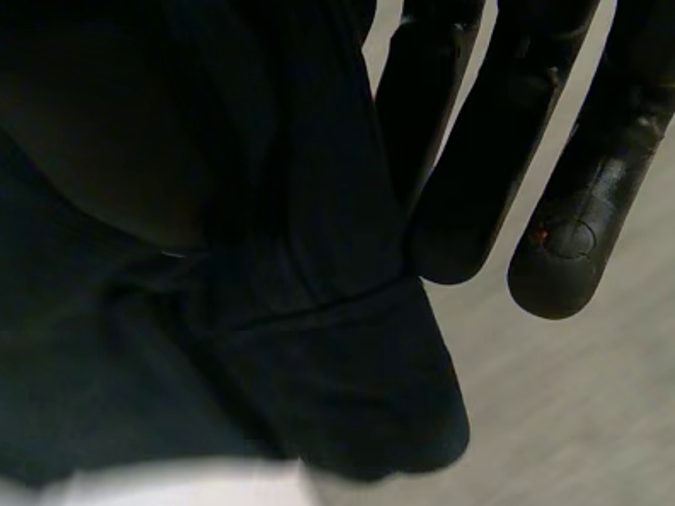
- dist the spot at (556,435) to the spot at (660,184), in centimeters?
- 25.6 centimeters
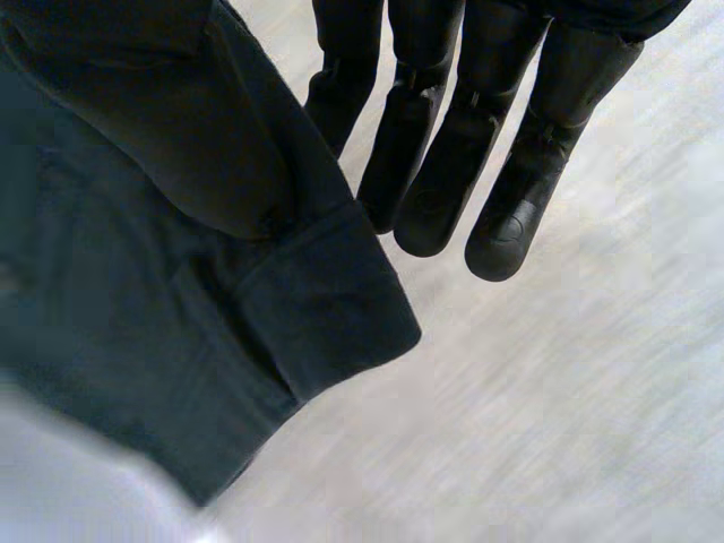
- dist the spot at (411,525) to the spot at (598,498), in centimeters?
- 20.2 centimeters
